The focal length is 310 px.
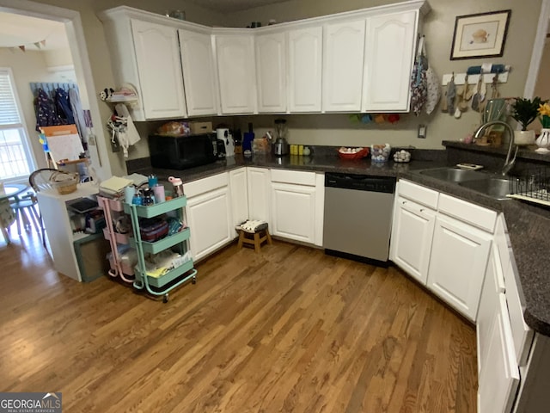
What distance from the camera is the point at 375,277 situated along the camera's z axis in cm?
269

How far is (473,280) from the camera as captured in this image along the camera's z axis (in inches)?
75.9

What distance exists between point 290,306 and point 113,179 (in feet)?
5.57

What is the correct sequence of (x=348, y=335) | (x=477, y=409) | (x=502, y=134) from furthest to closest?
(x=502, y=134)
(x=348, y=335)
(x=477, y=409)

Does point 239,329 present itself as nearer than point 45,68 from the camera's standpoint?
Yes

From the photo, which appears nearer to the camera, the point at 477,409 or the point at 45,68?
the point at 477,409

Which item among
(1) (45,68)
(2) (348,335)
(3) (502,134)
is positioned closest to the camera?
(2) (348,335)

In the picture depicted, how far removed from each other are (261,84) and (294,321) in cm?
239

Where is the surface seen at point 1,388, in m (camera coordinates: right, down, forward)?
(-1.50, 1.00, 1.68)

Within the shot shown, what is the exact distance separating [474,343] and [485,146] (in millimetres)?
1499

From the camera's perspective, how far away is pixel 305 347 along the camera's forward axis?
1.94 metres

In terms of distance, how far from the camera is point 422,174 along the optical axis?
7.85 feet

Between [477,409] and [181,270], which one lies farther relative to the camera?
[181,270]

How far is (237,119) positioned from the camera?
3.90 m

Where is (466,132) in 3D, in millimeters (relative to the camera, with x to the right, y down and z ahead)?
(1737, -675, 2785)

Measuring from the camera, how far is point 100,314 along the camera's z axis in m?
2.27

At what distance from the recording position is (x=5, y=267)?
298cm

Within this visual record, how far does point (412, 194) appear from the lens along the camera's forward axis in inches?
94.8

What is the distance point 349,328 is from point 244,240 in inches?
59.9

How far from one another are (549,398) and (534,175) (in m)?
1.75

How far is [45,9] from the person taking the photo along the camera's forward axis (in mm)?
2191

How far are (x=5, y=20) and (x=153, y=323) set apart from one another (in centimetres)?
339

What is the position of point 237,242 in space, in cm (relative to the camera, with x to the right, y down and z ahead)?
(-42, 40, 342)
